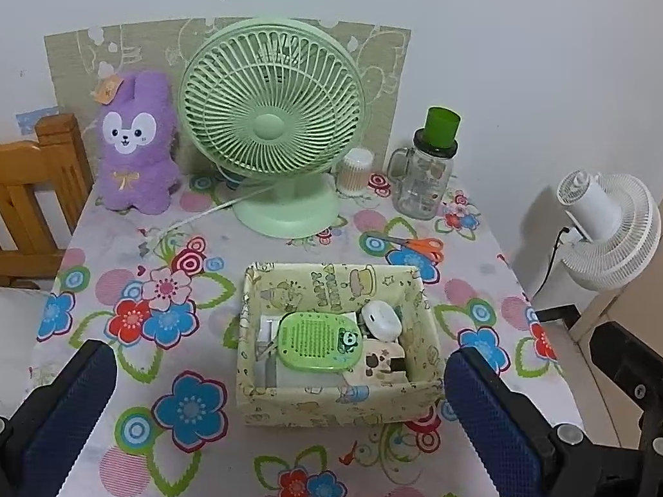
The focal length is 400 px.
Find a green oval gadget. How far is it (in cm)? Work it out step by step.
Pixel: (318, 338)
Endpoints: (275, 340), (361, 343)
Apparent size = √((361 - 275)² + (343 - 340)²) = 86 px
Real size ≈ 9.4 cm
Depth = focal length · real size / apparent size = 400 · 9.4 / 86 = 43.7 cm
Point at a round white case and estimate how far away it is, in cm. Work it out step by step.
Pixel: (380, 321)
Endpoints: (369, 301), (393, 342)
Apparent size = √((393 - 369)² + (342 - 301)²) = 48 px
Real size ≈ 5.5 cm
Depth = focal length · real size / apparent size = 400 · 5.5 / 48 = 45.8 cm
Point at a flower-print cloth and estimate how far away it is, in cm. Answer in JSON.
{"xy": [209, 483], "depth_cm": 34.0}
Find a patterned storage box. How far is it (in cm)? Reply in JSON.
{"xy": [336, 398], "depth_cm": 32.3}
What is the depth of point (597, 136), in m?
0.726
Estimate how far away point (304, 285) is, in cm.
44.7
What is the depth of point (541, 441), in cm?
6.1
